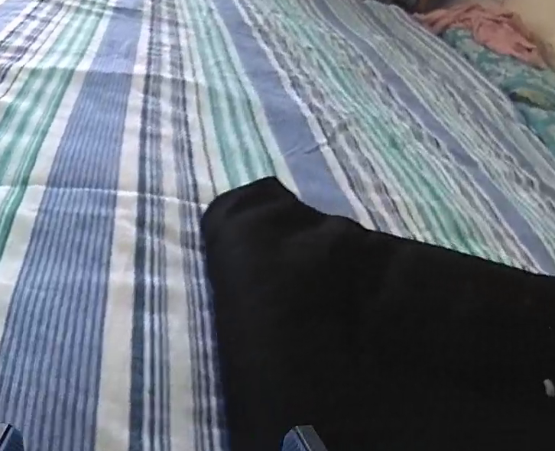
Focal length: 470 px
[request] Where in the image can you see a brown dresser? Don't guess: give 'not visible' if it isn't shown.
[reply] not visible
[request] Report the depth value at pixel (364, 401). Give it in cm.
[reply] 20.8
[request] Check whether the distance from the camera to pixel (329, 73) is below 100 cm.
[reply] Yes.
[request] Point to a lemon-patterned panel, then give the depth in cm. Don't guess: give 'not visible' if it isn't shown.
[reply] not visible
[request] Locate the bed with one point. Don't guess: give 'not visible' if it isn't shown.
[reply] (4, 278)
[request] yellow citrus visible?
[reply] No.
